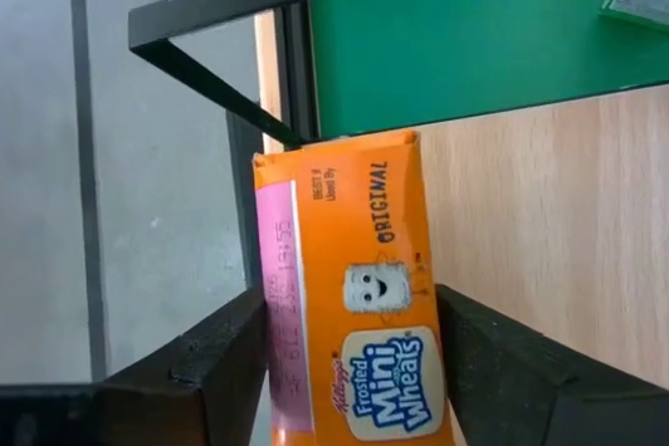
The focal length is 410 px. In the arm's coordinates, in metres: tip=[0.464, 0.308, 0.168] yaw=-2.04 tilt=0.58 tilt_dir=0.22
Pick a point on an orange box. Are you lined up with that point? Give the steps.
Orange box: at (357, 396)
Spot straight below the gripper: (350, 301)
Offset right in the image ≈ 0.009 m
Offset up in the image ≈ -0.018 m
Image right, in the arm's axes = (cos(yaw), sin(yaw)) = (cos(-2.04), sin(-2.04)) = (-0.452, -0.892)
Image up, in the arm's axes = (-sin(yaw), cos(yaw)) = (0.892, -0.452)
Move = offset right × image right + offset up × image up = 0.009 × (-0.452, -0.892) + (-0.018) × (0.892, -0.452) = (-0.020, 0.000) m
New position = tip + move = (0.464, 0.308) + (-0.020, 0.000) = (0.444, 0.308) m
Length of the move = √((-0.020)² + 0.000²) = 0.02000 m
Lined up (within 0.02 m)? 0.02000 ≥ 0.02, so no
